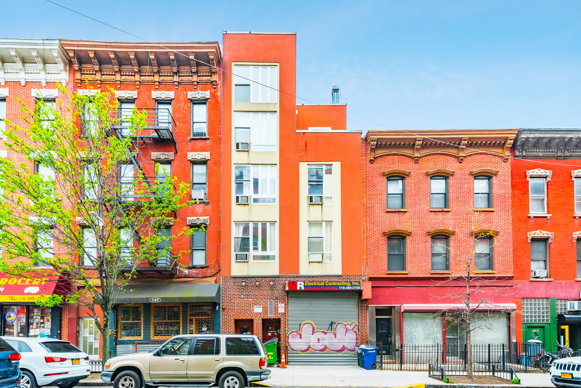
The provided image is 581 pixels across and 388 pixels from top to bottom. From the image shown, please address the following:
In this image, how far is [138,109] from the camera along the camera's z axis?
22.5 metres

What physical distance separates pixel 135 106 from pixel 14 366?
604 inches

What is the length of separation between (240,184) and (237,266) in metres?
3.95

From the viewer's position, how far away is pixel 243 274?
71.7 ft

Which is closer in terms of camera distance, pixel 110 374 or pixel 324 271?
pixel 110 374

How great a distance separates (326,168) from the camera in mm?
22828

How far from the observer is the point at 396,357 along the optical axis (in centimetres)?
2175

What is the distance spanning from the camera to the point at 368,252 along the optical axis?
22.8 meters

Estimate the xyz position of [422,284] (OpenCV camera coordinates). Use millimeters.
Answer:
(6478, 4453, 22625)

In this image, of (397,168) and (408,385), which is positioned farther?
(397,168)

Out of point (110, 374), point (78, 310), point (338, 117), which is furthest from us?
point (338, 117)

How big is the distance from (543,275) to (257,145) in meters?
15.6

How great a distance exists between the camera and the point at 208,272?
2205 centimetres

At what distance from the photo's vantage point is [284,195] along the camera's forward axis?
22453mm

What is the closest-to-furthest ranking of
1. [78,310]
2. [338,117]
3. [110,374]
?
[110,374] → [78,310] → [338,117]

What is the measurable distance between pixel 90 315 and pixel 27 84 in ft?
38.3

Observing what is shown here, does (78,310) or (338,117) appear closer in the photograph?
(78,310)

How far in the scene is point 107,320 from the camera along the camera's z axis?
1683cm

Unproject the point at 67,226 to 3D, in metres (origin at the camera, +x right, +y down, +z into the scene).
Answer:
(-8.13, 1.18, 16.80)

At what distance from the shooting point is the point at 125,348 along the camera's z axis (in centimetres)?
2127

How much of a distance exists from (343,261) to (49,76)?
16993mm

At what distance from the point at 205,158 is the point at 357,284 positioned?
31.0 ft

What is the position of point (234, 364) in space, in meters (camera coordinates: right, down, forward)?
(-1.68, 5.09, 13.80)
